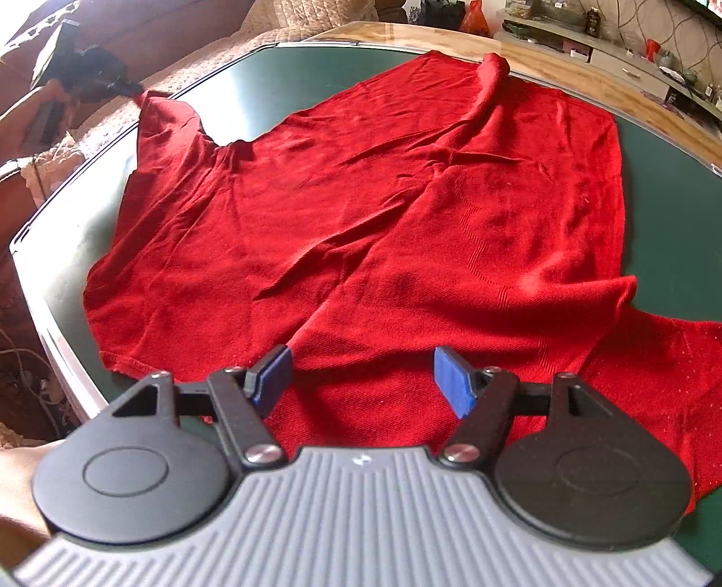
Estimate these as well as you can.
Does the camera see the spot at <157, 81> from a shorter distance than the spot at <131, 156>? Return a boolean.
Answer:
False
What's the camera's distance to the spot at <261, 218>?
Answer:
22.6 centimetres.
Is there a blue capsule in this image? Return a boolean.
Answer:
False
